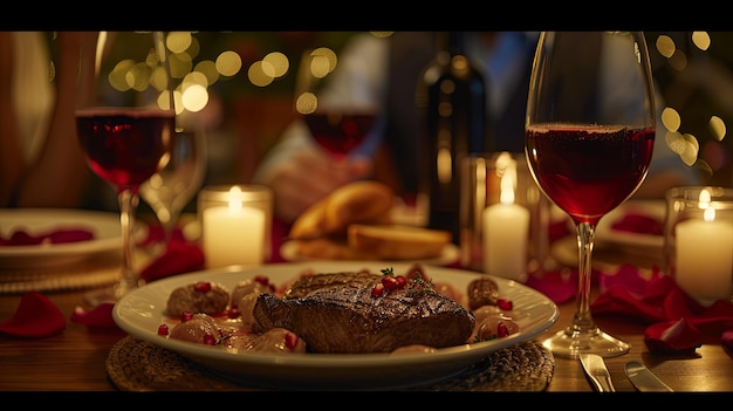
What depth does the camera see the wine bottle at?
1.516 m, roughly.

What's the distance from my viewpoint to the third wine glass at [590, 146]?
The camera is 1.018 m from the third wine glass at [590, 146].

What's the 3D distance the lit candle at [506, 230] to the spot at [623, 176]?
Best guess: 0.350 m.

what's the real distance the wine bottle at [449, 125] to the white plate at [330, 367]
Just about 0.705 m.

